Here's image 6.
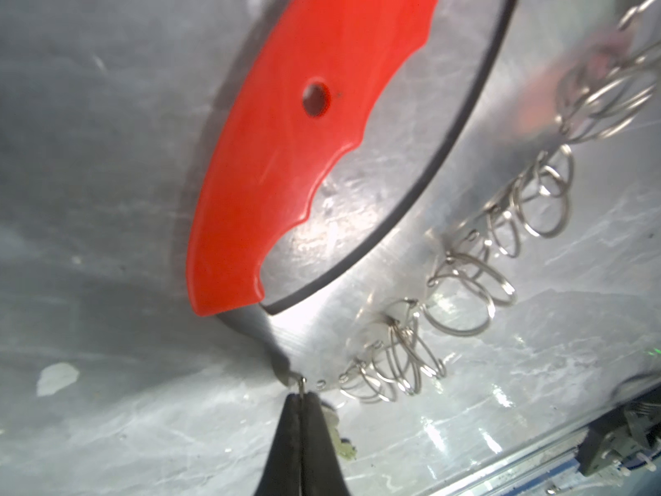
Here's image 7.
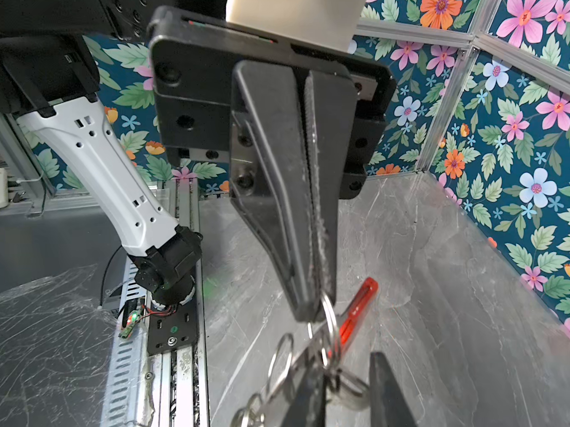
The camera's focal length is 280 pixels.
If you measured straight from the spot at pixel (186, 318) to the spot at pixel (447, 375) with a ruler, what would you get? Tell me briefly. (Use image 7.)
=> About 468 millimeters.
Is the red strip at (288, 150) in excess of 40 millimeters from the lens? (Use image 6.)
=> Yes
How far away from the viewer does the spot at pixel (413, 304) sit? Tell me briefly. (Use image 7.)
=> It's about 557 millimeters away.
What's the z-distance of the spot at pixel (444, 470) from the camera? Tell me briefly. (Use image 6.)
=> About 191 millimeters.
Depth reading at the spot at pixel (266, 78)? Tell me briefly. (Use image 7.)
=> The spot at pixel (266, 78) sits about 100 millimeters away.
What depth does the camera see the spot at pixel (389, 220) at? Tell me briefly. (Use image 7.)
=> Approximately 726 millimeters.
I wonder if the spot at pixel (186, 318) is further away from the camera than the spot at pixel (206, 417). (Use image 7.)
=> Yes
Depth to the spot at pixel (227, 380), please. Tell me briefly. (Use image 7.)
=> Estimated at 479 millimeters.
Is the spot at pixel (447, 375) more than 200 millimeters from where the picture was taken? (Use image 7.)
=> Yes
